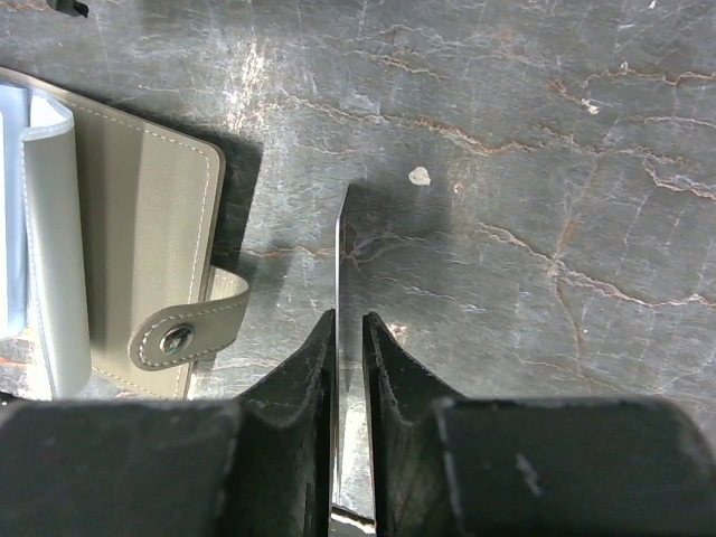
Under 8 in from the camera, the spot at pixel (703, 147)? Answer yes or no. yes
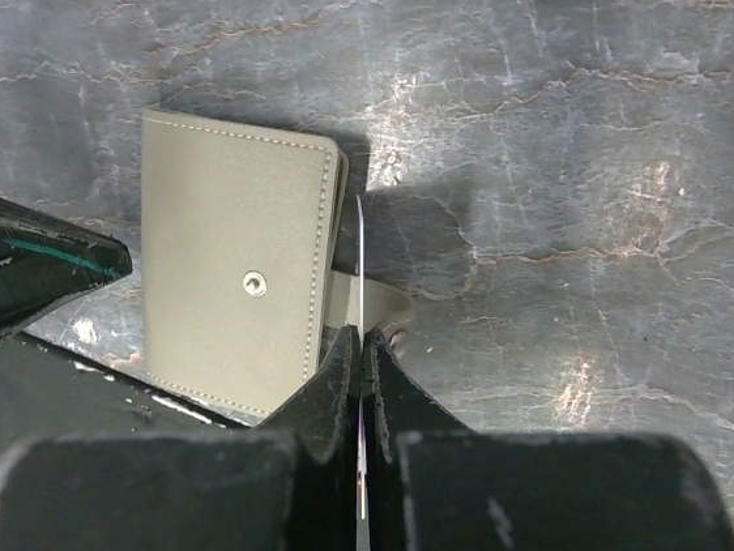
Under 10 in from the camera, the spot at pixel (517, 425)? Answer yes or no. yes
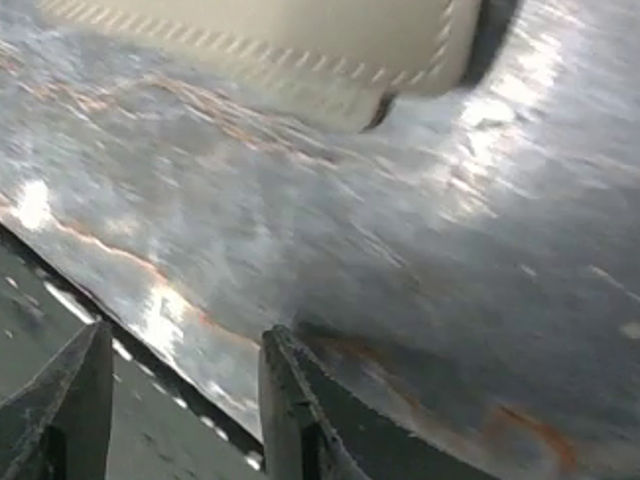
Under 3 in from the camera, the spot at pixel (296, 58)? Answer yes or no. no
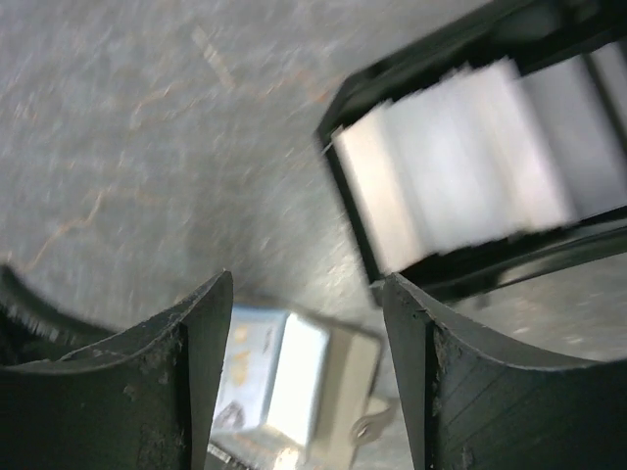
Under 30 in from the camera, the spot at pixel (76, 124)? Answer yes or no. yes
